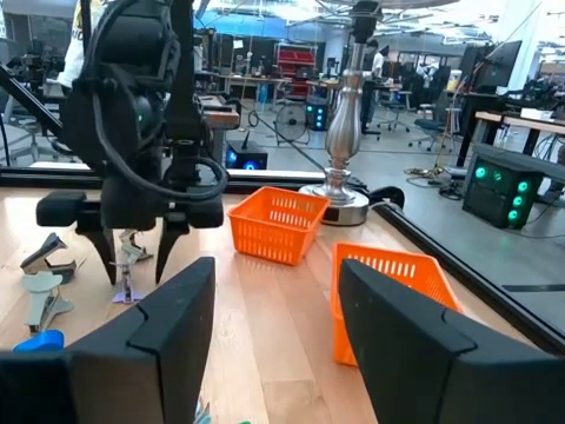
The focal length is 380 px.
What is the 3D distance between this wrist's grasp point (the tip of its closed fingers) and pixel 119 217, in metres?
0.255

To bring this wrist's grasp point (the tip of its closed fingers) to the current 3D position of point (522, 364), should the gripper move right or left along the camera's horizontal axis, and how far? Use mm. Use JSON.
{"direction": "right", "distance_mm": 29}

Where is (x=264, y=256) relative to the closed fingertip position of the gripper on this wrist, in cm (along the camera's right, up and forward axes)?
(-2.5, -4.1, 40.4)

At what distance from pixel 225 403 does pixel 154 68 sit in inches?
11.46

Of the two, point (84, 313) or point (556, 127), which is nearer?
point (84, 313)

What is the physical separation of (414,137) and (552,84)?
1.465m

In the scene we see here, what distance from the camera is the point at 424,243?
60.6 cm

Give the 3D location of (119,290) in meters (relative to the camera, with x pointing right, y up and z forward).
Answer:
(-0.180, -0.087, 0.408)

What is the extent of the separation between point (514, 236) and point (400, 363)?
3.437 metres

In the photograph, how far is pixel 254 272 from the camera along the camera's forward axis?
48.0 cm

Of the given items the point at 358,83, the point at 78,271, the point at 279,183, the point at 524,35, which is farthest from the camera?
the point at 524,35

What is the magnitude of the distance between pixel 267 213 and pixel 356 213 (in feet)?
0.489

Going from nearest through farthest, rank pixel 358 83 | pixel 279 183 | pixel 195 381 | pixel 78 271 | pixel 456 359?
pixel 456 359 < pixel 195 381 < pixel 78 271 < pixel 358 83 < pixel 279 183

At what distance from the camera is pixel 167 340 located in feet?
0.205

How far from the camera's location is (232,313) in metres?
0.396

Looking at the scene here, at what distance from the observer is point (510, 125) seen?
3.272m

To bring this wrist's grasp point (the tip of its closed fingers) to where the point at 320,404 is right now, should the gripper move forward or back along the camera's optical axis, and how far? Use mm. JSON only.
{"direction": "forward", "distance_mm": 193}

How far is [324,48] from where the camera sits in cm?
402.9

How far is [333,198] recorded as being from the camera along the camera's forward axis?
667 millimetres

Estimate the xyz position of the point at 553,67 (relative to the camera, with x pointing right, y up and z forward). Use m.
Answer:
(2.381, 1.273, 3.595)

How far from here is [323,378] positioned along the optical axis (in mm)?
328

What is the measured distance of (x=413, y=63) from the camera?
4.325 metres

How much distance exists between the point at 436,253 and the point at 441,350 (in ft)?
1.798

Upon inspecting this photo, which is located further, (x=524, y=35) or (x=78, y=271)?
(x=524, y=35)

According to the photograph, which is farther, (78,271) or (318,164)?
(318,164)

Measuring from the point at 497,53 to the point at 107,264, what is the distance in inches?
163.53

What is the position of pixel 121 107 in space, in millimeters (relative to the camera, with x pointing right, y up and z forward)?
(-125, 81, 286)
